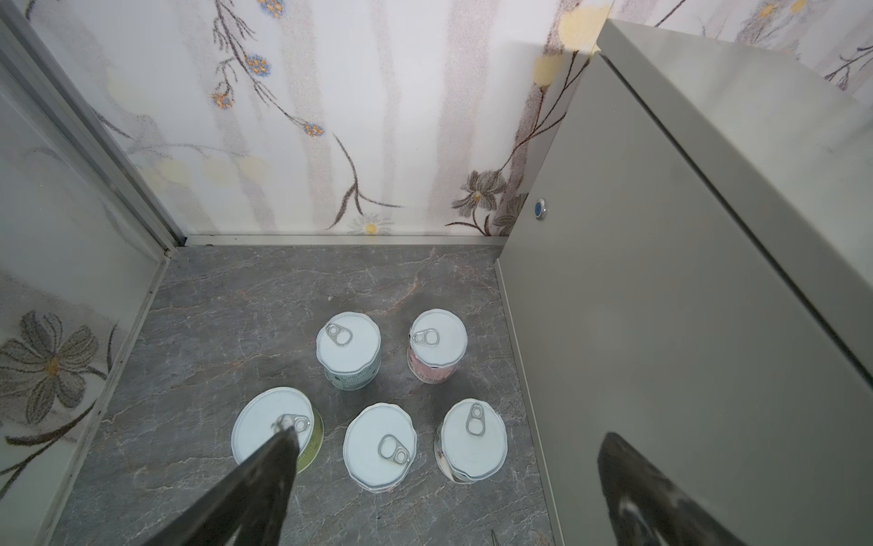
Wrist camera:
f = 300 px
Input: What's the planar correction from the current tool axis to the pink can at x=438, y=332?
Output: left by 0.7 cm, then down by 15.8 cm
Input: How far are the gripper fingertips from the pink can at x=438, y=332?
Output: 30.2 cm
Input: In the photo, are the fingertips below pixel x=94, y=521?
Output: no
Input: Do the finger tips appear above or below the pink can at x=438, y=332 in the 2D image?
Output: below
